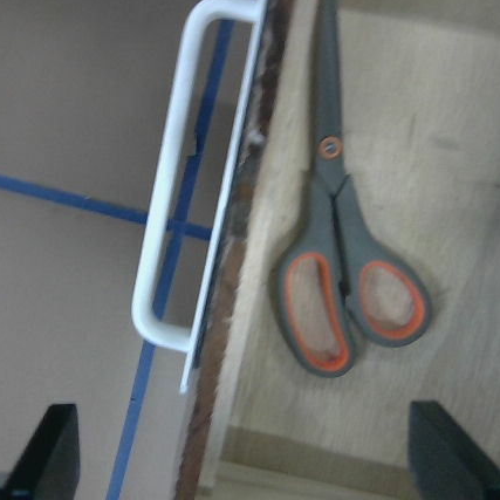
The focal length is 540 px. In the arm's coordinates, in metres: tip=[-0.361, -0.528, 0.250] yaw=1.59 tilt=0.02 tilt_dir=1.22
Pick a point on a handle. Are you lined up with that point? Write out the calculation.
Handle: at (226, 5)
Spot straight below the gripper: (225, 341)
Error right in the picture ≈ 0.003 m
Error up in the picture ≈ 0.144 m
Picture right, in the arm's axes = (cos(yaw), sin(yaw)) = (cos(1.59), sin(1.59)) = (-0.019, 1.000)
Picture up, in the arm's axes = (-sin(yaw), cos(yaw)) = (-1.000, -0.019)
Move = error right × picture right + error up × picture up = 0.003 × (-0.019, 1.000) + 0.144 × (-1.000, -0.019) = (-0.144, 0.000) m
Goal = tip + move = (-0.361, -0.528) + (-0.144, 0.000) = (-0.505, -0.528) m
Distance to move = √((-0.144)² + 0.000²) = 0.144 m
Lined up (within 0.02 m)? 0.144 ≥ 0.02, so no
